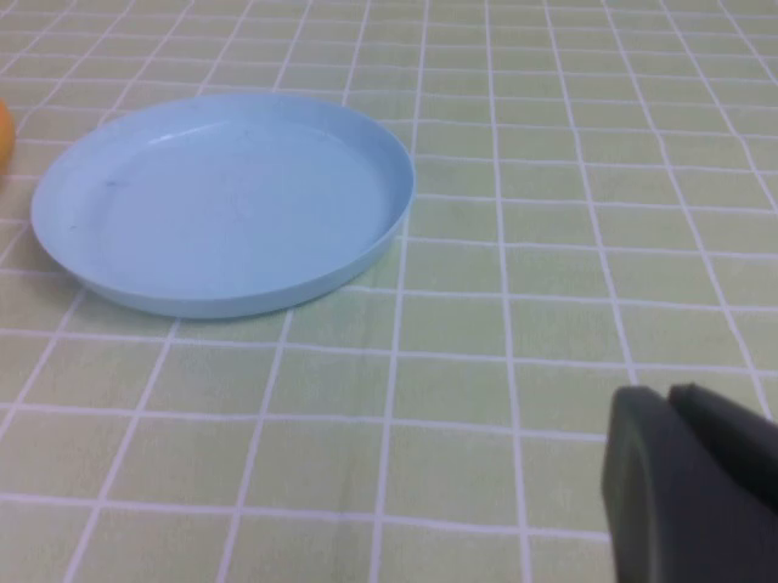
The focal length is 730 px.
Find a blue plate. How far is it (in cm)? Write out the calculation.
Position in the image: (225, 201)
Edges: (30, 211), (409, 202)
Apparent span = √((409 - 30)² + (211 - 202)²) = 379 px
Real span ≈ 17.9 cm
Depth = focal length · real span / apparent span = 730 · 17.9 / 379 = 34.5 cm
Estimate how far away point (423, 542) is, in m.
0.243
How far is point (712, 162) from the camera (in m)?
0.418
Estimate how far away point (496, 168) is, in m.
0.410
